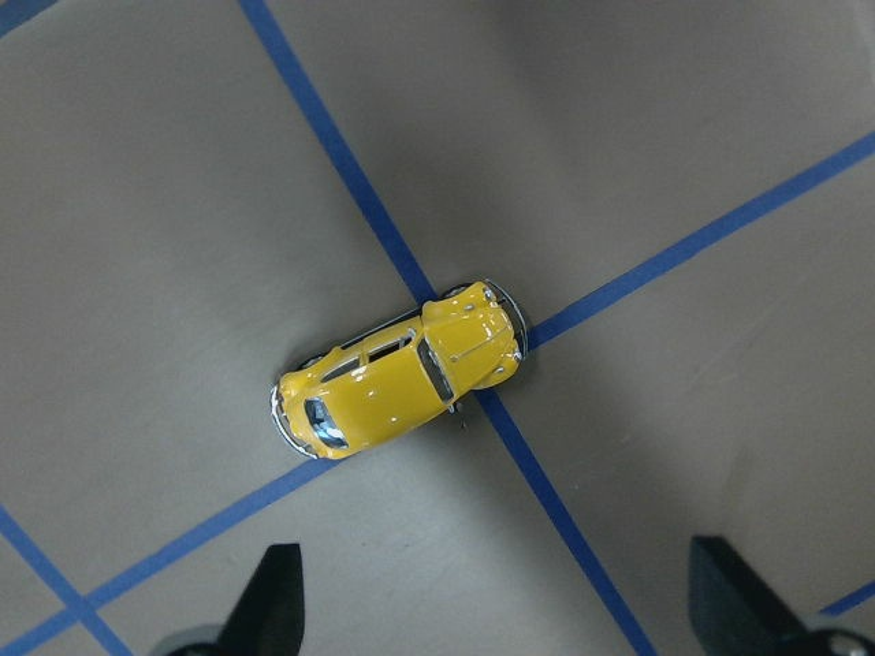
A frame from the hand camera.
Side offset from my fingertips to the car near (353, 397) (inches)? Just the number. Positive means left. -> 2.0
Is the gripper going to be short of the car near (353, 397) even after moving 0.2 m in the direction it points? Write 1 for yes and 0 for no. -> 0
